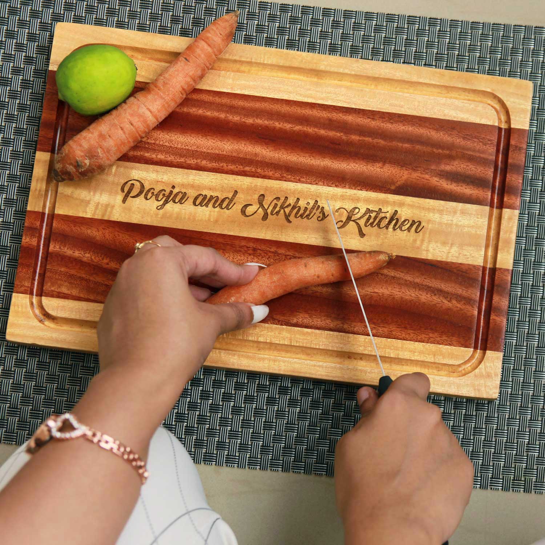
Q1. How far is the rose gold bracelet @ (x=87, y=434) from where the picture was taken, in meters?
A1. 0.376 m, roughly.

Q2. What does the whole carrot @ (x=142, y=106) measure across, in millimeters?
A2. 26 mm

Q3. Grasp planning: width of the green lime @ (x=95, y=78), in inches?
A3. 1.9 in

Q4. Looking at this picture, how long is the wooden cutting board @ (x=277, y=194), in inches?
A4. About 13.9 in.

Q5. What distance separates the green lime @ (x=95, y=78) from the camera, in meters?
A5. About 0.485 m.

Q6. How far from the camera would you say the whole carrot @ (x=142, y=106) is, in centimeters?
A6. Maybe 50.6 cm.

